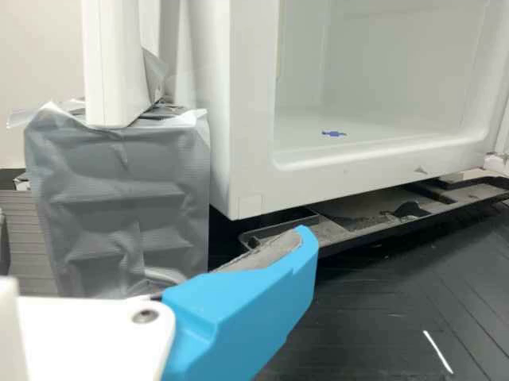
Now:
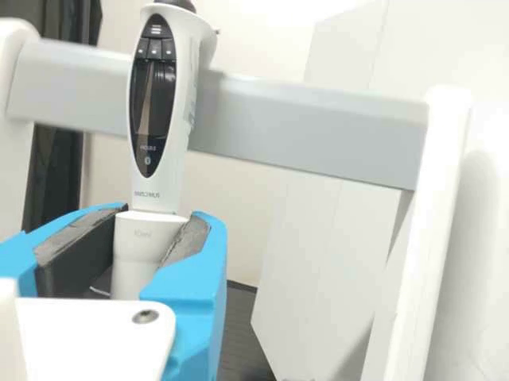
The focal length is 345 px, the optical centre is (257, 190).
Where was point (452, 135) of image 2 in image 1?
out of view
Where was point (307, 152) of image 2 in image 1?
out of view
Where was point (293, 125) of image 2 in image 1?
out of view
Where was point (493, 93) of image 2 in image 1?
out of view
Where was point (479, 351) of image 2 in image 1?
out of view
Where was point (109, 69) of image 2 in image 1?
out of view
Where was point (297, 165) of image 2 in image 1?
out of view
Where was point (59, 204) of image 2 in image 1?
out of view
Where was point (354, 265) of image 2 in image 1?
out of view
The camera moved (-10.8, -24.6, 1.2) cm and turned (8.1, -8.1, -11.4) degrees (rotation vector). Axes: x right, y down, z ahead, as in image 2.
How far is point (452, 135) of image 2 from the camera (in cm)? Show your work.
Same point in image 1: out of view, so can't triangulate
Depth by eye ≈ 19.0 cm
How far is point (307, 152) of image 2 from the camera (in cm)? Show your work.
Same point in image 1: out of view, so can't triangulate
Depth by eye ≈ 20.3 cm
